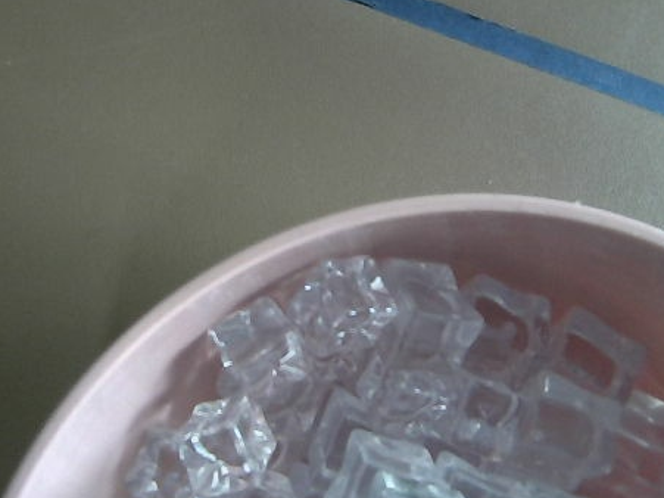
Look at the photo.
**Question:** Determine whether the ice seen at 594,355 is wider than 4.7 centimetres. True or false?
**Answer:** false

